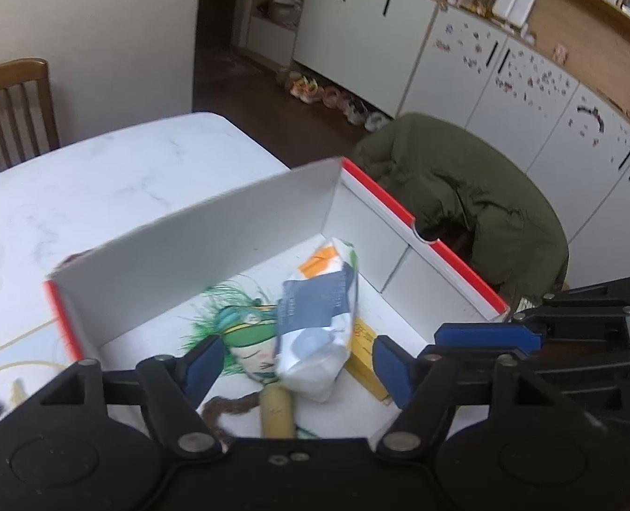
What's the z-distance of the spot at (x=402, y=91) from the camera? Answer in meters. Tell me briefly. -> 1.833 m.
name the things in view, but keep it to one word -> Box, doll, packet, cylinder, braid, table, chair, coat, shoes, cabinets, gripper
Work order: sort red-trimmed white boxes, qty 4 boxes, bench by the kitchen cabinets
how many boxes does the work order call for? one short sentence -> The work order calls for 4 boxes.
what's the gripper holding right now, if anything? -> nothing, jaws look open
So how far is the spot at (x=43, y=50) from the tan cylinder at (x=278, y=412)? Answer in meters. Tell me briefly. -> About 1.162 m apart.
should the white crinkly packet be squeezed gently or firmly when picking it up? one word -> Gently
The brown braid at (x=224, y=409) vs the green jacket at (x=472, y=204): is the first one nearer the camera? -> Yes.
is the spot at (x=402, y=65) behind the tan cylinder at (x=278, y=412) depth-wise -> Yes.
